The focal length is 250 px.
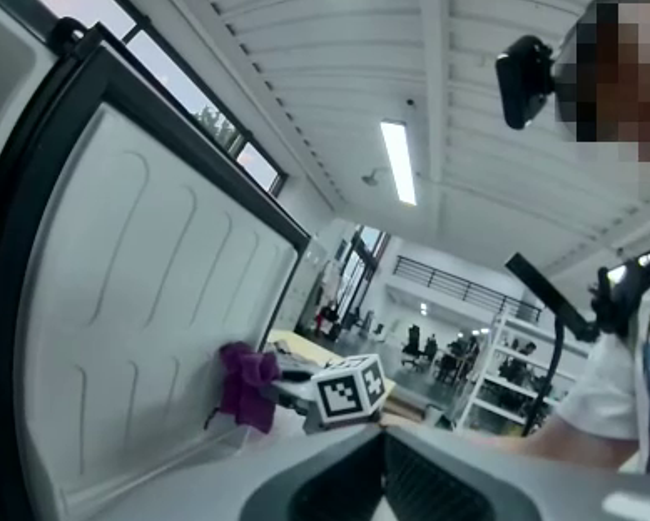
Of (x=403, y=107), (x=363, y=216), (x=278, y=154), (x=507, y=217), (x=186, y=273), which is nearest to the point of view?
(x=186, y=273)

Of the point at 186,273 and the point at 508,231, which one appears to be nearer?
the point at 186,273

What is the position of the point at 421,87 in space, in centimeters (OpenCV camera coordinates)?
(63.8, -128.4, 161.8)

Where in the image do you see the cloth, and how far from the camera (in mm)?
[246, 384], 352 mm

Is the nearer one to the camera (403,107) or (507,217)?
(403,107)

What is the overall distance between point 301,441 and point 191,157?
225mm

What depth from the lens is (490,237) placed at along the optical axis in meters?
2.98

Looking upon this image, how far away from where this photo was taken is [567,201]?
1636mm

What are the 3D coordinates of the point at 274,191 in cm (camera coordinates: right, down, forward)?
(-69.7, -95.9, 356.0)

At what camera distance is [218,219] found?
0.878 feet

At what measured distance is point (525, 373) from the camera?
93.30 inches

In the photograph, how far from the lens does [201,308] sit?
11.24 inches

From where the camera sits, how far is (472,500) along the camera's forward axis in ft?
0.14

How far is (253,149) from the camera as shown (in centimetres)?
306.9

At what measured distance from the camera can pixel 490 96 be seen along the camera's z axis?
4.416ft

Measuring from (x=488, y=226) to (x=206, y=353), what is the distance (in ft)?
10.91

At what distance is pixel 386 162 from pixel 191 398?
289.3 cm

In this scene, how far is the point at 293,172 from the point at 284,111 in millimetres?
985
